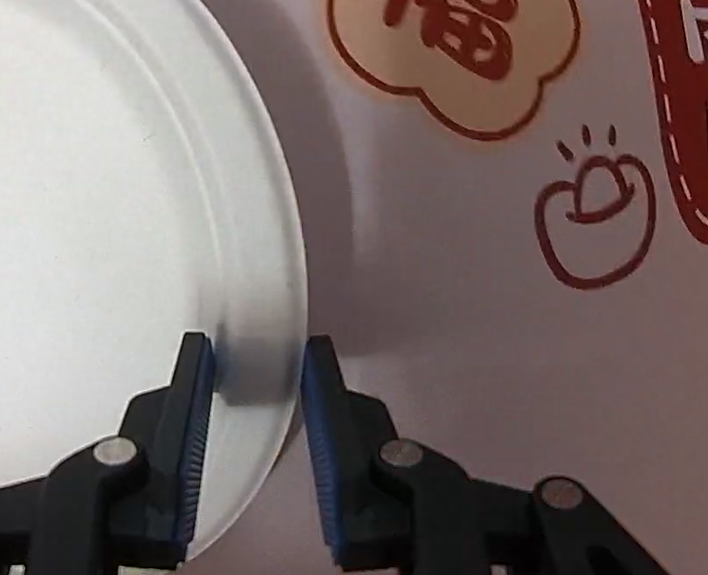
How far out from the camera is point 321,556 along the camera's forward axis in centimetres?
15.6

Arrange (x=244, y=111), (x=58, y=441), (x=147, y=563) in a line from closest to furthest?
(x=147, y=563) → (x=244, y=111) → (x=58, y=441)

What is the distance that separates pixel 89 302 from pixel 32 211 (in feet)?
0.09

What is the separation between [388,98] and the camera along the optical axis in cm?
14.2

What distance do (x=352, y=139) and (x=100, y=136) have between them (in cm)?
6.7

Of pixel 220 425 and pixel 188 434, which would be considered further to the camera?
pixel 220 425

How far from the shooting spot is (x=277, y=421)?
0.411ft

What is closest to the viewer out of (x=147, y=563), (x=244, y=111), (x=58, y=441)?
(x=147, y=563)

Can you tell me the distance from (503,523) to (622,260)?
106 millimetres

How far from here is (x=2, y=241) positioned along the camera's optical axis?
12.1 centimetres

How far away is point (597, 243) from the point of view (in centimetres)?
15.0

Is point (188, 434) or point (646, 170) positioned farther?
point (646, 170)

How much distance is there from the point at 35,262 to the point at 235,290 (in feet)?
0.19

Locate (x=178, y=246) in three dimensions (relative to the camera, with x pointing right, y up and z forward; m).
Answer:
(-0.042, 0.009, 0.123)

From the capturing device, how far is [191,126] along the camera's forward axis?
0.11 meters

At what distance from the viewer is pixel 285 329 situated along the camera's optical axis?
0.12 metres

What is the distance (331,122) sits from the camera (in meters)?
0.14

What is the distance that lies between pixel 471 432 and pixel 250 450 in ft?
0.22

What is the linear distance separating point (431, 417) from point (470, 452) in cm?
1.8

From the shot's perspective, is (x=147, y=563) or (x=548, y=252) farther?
(x=548, y=252)

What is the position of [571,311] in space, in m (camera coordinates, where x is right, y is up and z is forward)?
(0.066, -0.009, 0.152)

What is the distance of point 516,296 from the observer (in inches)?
5.92

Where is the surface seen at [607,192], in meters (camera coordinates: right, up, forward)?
(0.078, 0.026, 0.149)
